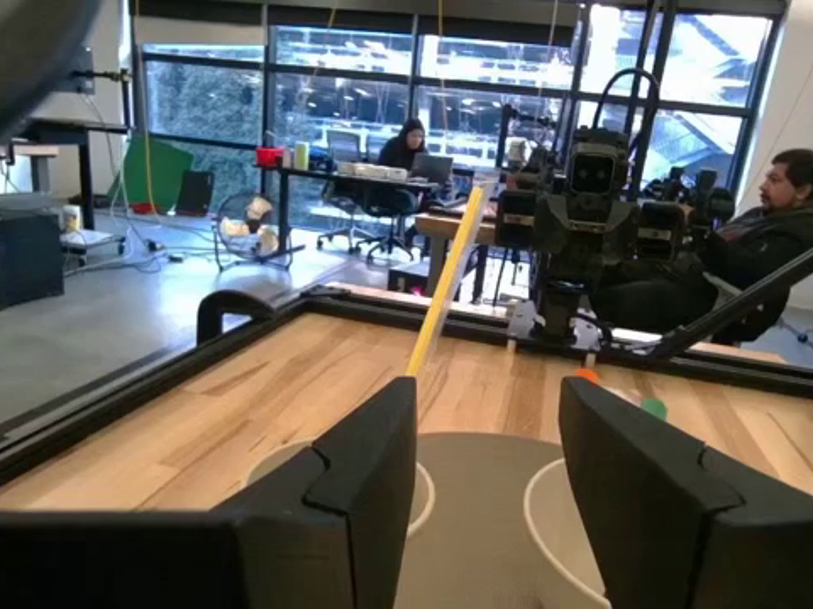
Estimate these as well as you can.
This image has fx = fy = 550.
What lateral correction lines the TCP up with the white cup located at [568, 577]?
0.05 m right

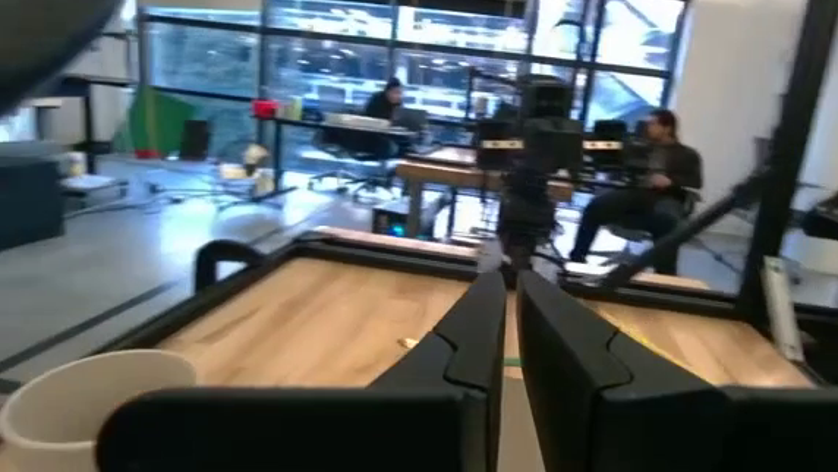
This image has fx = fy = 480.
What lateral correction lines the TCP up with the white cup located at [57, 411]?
0.23 m left

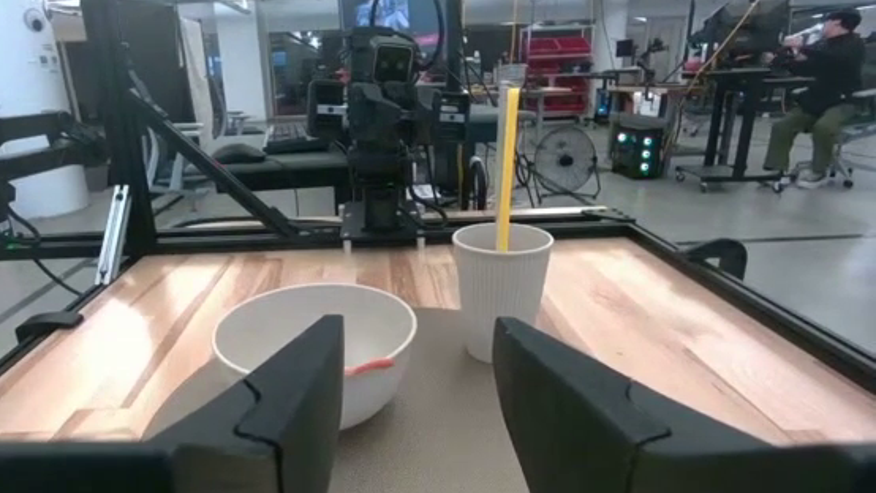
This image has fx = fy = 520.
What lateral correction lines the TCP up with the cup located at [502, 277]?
0.09 m right

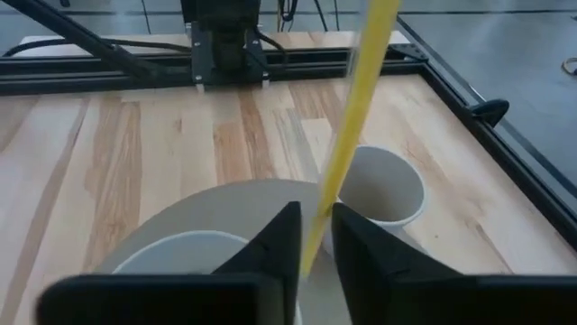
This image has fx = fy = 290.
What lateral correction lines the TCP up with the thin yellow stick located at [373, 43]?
0.01 m right

